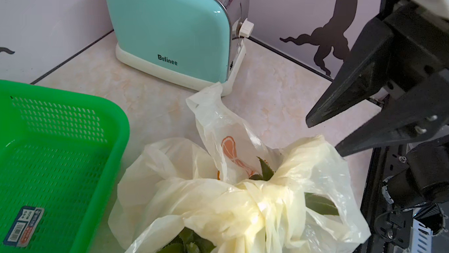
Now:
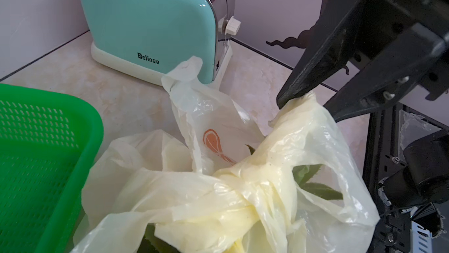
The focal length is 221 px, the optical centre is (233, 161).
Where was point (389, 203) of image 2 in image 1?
[392, 201]
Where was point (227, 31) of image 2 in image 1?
[241, 33]
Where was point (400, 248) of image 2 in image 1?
[399, 244]
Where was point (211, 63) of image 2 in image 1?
[225, 65]
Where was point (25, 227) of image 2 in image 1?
[65, 210]
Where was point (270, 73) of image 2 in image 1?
[282, 71]
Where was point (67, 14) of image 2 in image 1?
[94, 16]
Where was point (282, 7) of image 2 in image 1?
[296, 5]
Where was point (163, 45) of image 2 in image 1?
[181, 48]
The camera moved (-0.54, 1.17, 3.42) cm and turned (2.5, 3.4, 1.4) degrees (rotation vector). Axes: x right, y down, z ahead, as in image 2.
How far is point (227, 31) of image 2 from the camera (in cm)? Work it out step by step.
Same point in image 1: (241, 33)
Lens distortion: small, but non-square pixels can throw off triangulation
Depth ≈ 42.9 cm
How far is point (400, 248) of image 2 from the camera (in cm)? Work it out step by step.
Same point in image 1: (399, 244)
Lens distortion: small, but non-square pixels can throw off triangulation
Depth ≈ 38.2 cm
